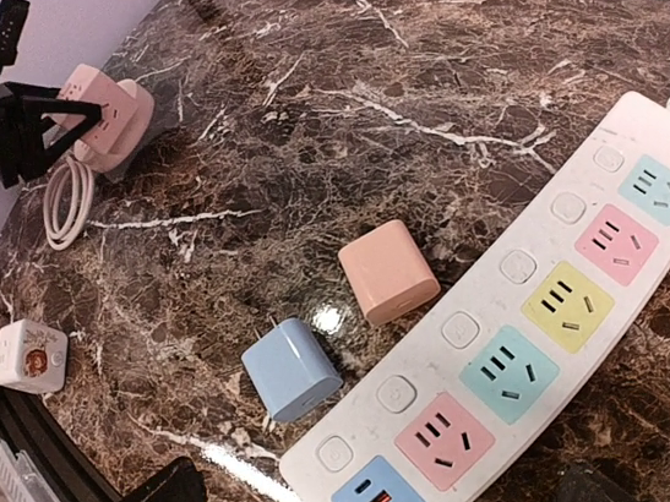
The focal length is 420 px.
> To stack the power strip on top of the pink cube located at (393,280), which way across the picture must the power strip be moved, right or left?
left
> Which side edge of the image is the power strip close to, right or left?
right
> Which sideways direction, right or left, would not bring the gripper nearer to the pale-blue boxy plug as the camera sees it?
right
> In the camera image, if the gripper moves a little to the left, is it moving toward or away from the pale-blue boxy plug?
toward
